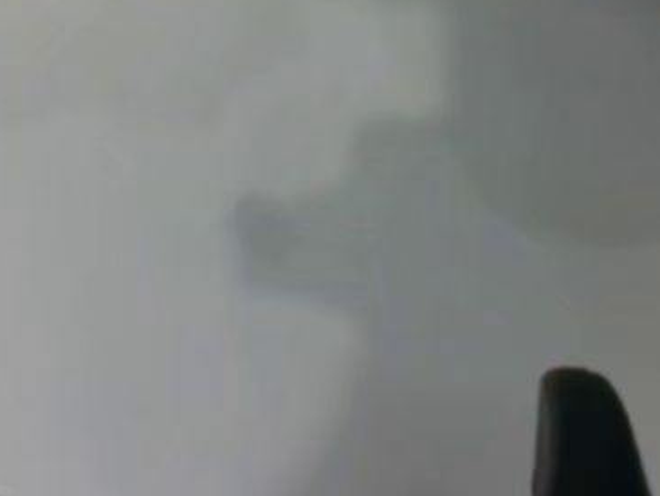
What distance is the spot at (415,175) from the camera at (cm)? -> 25.2 centimeters
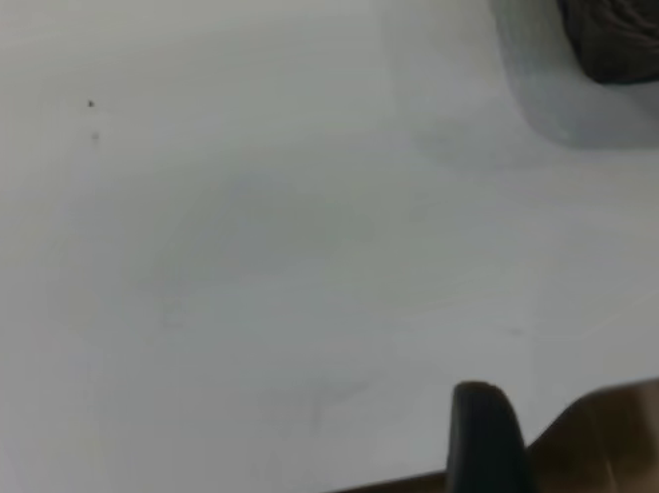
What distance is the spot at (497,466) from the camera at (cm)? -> 9.9 centimeters
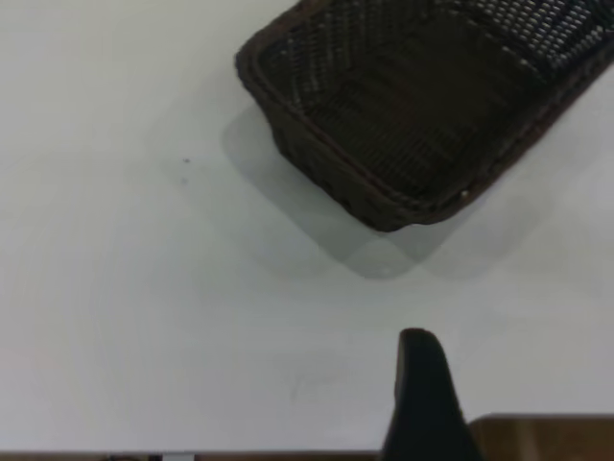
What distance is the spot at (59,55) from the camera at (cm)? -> 54.9 centimeters
